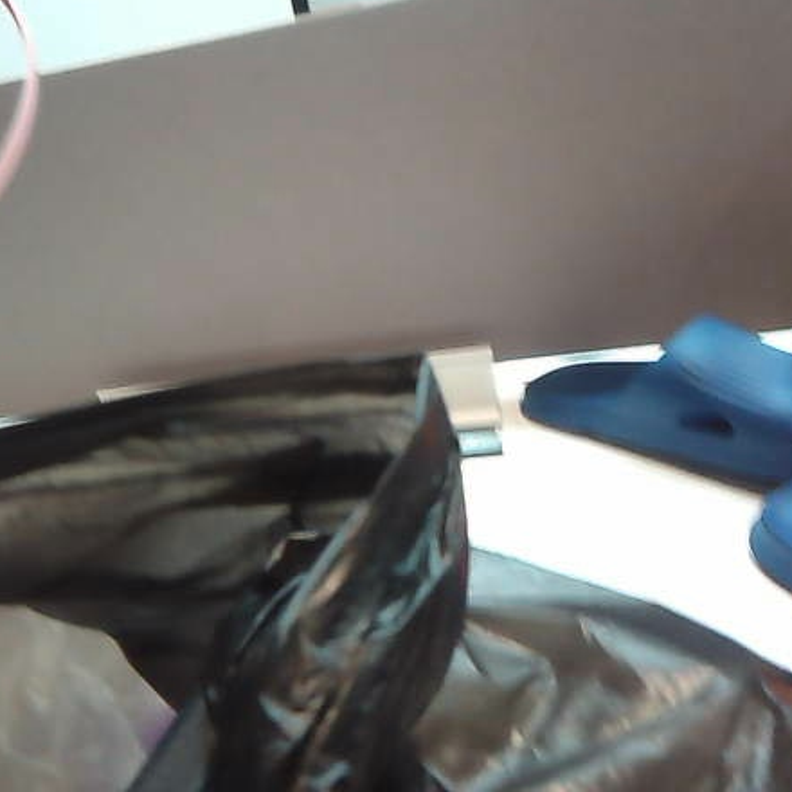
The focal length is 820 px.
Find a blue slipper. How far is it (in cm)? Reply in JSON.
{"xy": [729, 405], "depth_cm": 52.5}
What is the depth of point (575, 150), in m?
0.655
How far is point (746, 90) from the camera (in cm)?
61.7
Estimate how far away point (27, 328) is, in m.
0.807
